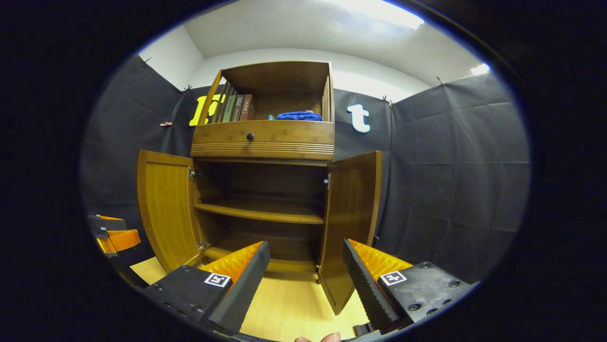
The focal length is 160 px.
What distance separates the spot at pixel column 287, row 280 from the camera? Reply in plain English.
The depth of the spot at pixel column 287, row 280 is 54.0 cm.

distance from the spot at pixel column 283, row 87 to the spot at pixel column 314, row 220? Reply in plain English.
The actual distance between the spot at pixel column 283, row 87 and the spot at pixel column 314, row 220 is close to 87.7 cm.

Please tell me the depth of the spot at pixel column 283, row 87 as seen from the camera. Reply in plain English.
The distance between the camera and the spot at pixel column 283, row 87 comes out to 81.3 cm.

